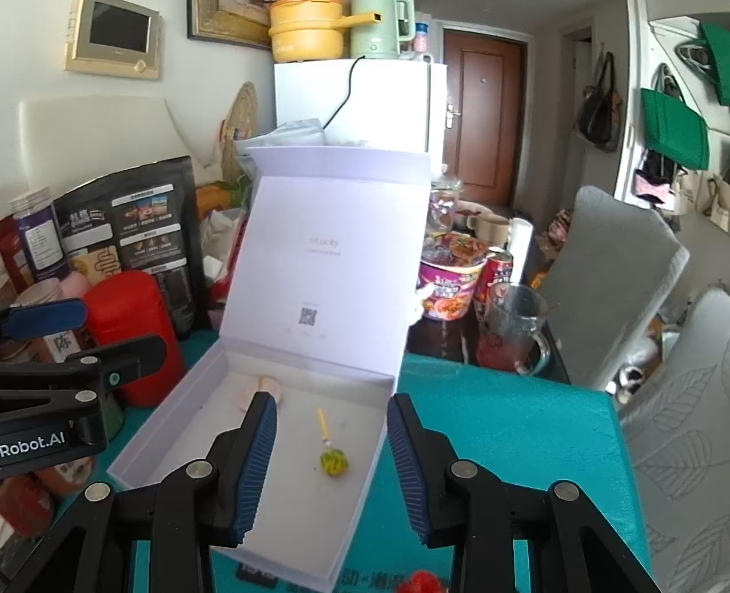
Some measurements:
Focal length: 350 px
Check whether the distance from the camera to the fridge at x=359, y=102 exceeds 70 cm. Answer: yes
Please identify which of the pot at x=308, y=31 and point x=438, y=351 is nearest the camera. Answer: Point x=438, y=351 is closer to the camera.
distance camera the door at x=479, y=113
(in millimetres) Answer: 3271 mm.
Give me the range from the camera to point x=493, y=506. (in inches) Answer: Maybe 2.4 in.
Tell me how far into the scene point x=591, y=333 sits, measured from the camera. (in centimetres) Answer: It's 66.3 cm away.
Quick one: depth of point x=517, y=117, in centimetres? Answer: I'd say 319.4 cm.
